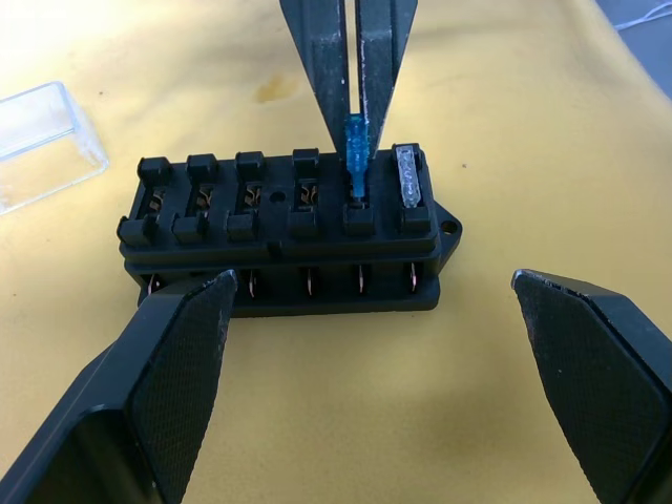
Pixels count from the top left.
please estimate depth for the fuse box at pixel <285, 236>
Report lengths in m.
0.106
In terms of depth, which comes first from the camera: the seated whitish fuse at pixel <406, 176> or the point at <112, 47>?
seated whitish fuse at pixel <406, 176>
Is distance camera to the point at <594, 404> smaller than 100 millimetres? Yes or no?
Yes.
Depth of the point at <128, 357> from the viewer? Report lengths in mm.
62
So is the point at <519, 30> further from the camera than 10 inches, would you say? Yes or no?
No.
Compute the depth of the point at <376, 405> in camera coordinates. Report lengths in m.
0.105
